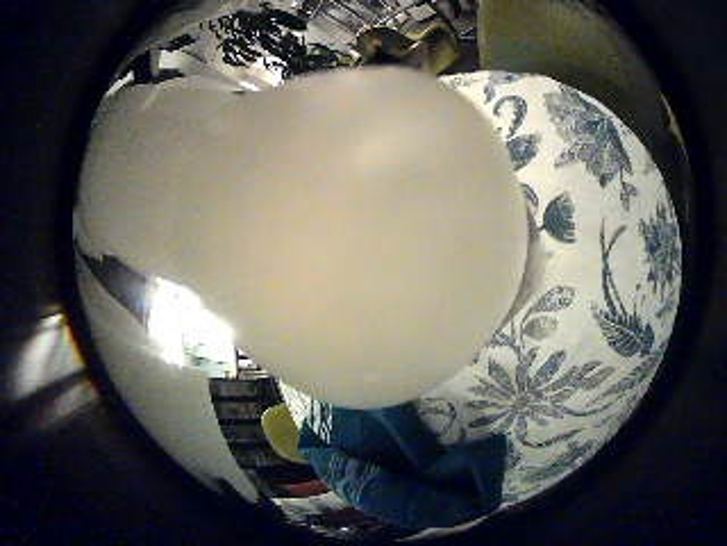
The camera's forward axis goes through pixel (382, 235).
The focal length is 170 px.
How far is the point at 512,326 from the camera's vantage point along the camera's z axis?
10.1cm

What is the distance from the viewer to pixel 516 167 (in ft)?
0.415

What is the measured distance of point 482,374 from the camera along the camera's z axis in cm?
10.2

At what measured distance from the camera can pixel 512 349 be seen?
0.095 metres

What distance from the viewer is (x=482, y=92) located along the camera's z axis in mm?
161

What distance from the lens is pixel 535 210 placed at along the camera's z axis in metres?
0.111

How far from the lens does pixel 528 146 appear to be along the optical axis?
0.393ft
